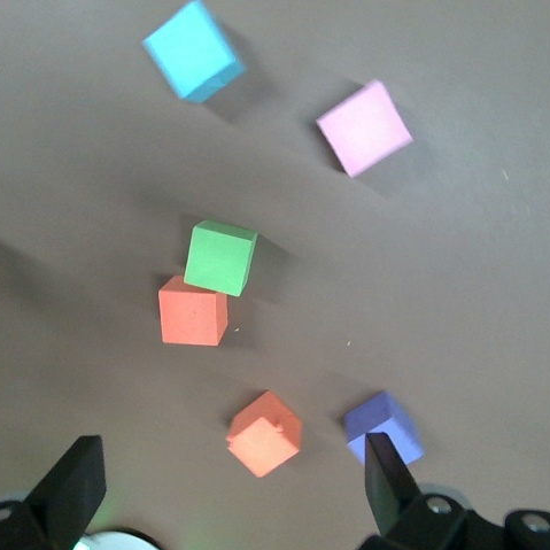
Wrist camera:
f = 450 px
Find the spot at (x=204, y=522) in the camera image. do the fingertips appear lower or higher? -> higher
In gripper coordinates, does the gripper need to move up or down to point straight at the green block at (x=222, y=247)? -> up
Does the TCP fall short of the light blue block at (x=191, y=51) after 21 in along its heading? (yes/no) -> no
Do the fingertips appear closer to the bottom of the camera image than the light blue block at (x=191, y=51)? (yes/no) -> yes
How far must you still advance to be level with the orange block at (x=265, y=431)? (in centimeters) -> 32 cm
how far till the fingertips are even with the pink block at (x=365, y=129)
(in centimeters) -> 24 cm
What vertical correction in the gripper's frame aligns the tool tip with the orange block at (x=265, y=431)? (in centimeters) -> down by 15 cm
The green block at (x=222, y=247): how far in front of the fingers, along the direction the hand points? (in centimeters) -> 28 cm
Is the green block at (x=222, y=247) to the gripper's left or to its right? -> left
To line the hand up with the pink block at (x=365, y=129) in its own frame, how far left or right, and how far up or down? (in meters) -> right by 0.10 m, up by 0.16 m
